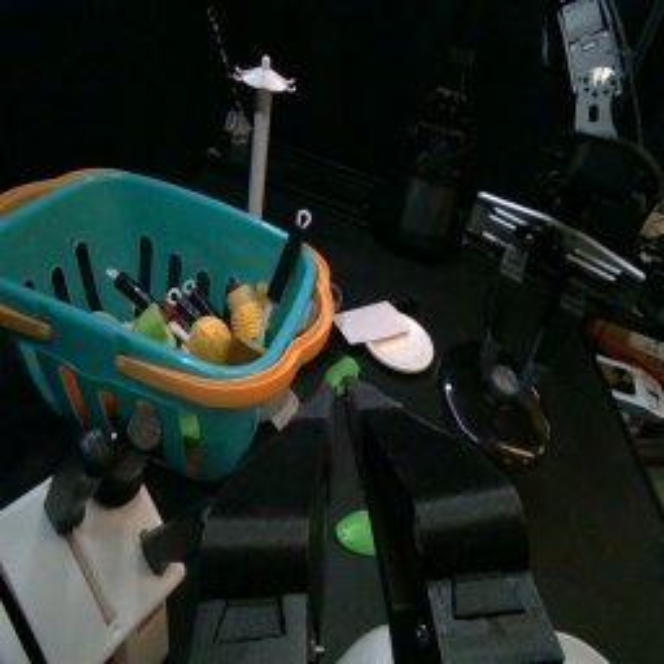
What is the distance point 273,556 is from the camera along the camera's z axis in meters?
0.07

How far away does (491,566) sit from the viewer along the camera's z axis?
0.233 ft

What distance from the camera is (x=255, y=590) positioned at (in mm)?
69

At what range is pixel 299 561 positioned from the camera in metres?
0.07

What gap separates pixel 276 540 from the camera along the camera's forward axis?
0.07 metres

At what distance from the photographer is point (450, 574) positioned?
7.1 centimetres
